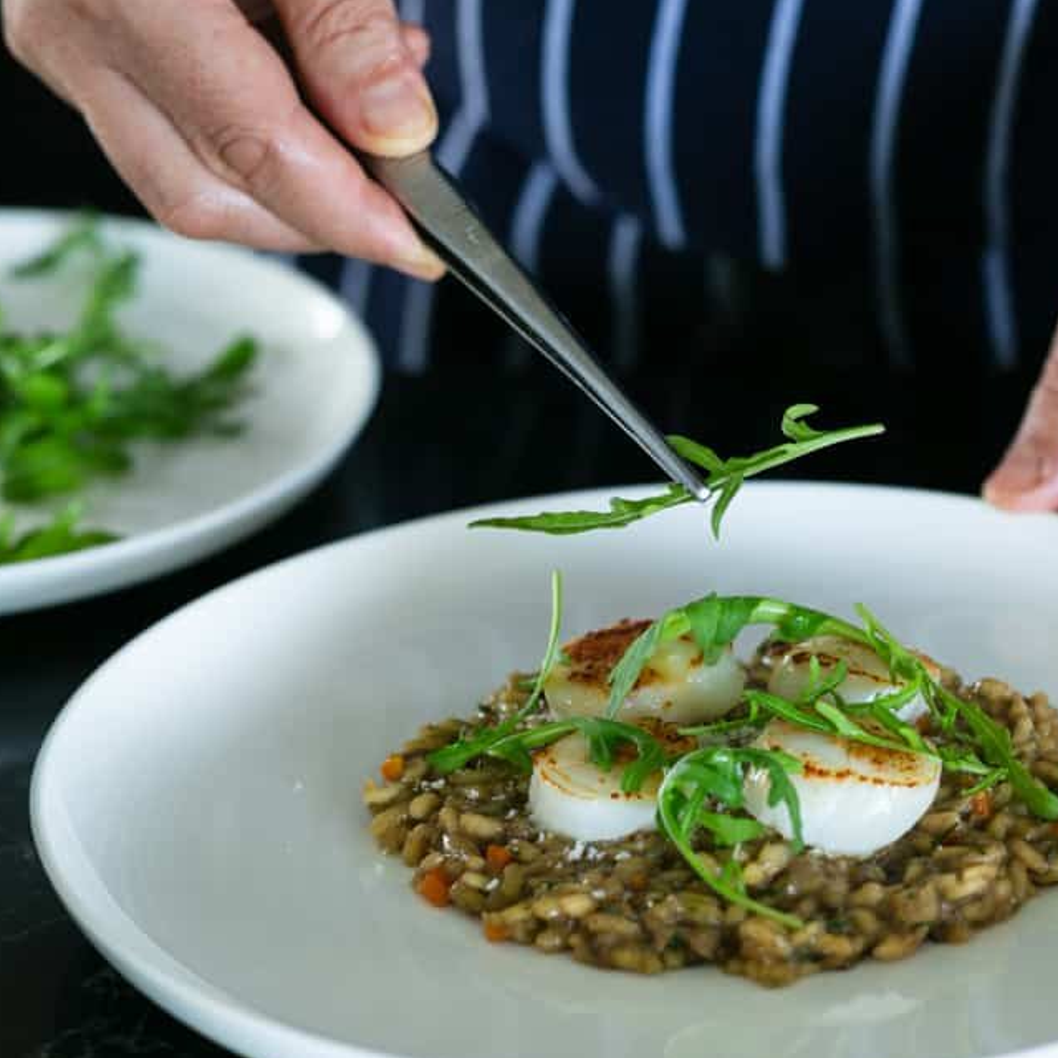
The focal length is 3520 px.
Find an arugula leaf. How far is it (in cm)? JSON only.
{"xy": [709, 464], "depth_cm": 74.3}
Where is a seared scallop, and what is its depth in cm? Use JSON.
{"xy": [656, 681], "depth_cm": 72.4}
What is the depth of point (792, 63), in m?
1.045
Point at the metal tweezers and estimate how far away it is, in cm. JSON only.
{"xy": [514, 295], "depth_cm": 75.3}
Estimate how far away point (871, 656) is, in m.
0.734
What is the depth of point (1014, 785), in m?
0.712
